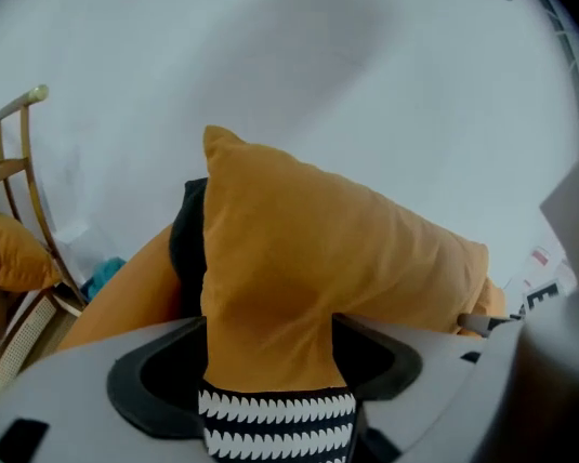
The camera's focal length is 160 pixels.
distance camera to point (392, 180):
12.6 inches
distance camera to point (284, 107):
9.7 inches
distance camera to point (179, 159):
9.6 inches
